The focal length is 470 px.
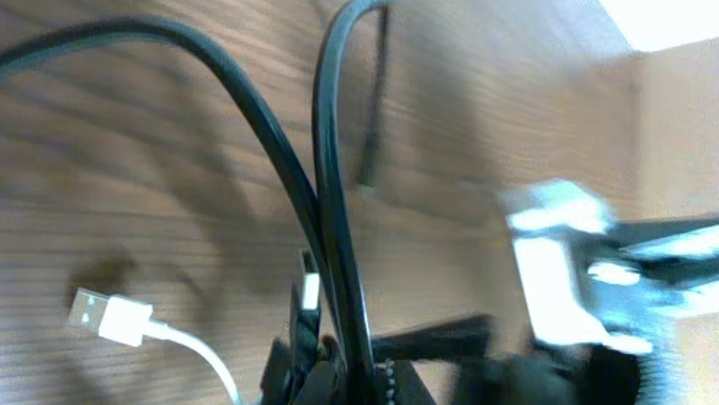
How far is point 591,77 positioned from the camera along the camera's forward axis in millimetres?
621

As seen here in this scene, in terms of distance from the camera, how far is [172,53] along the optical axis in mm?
204

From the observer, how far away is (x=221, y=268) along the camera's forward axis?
0.22 meters

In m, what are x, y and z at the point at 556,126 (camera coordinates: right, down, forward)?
(0.219, -0.085, 0.526)

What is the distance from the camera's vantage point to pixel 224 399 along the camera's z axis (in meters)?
0.22

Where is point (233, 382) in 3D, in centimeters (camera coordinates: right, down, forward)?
(-5.9, 8.4, 21.7)

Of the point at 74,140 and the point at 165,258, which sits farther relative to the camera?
the point at 165,258

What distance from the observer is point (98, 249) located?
17.9 cm

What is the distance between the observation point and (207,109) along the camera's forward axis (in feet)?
0.71

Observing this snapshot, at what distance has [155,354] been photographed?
19.3cm

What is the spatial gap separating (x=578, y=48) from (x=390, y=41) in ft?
1.25

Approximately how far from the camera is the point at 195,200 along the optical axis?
209 mm

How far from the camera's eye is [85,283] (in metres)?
0.17

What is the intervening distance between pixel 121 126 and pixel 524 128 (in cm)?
37.9

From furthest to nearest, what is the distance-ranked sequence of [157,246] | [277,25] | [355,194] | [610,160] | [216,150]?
[610,160]
[355,194]
[277,25]
[216,150]
[157,246]

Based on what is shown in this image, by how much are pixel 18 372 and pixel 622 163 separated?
0.77 meters

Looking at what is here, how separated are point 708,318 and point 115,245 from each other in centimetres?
82.0

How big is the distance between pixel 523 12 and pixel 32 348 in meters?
0.48

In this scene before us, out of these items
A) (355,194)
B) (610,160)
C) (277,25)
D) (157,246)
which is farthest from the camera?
(610,160)

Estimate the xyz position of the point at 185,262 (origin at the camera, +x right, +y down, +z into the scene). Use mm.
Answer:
(-75, 26, 205)

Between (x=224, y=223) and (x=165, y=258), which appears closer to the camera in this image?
(x=165, y=258)

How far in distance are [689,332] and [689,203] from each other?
0.655 ft
